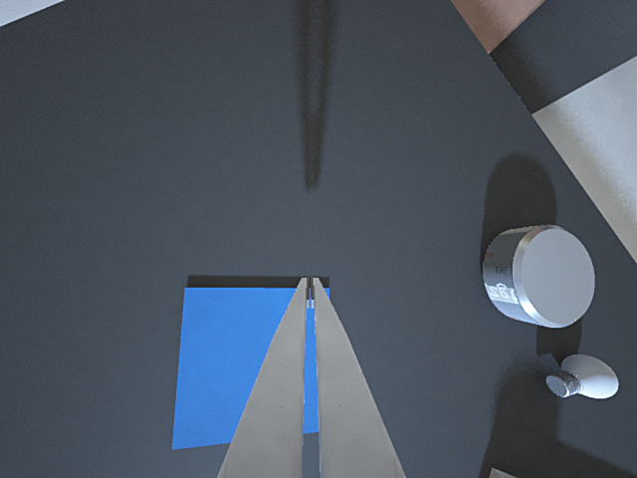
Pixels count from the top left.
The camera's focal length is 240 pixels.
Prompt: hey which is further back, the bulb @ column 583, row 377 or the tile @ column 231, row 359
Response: The bulb, by depth.

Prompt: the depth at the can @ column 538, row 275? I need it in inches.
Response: That's 7.5 inches.

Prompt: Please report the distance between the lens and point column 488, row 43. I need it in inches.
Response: About 37.2 inches.

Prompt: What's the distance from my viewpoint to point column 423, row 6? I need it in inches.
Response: The camera is 9.2 inches from point column 423, row 6.

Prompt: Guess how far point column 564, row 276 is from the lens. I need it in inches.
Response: About 7.7 inches.

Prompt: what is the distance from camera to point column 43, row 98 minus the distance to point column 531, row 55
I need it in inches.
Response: Depth difference is -34.2 inches.

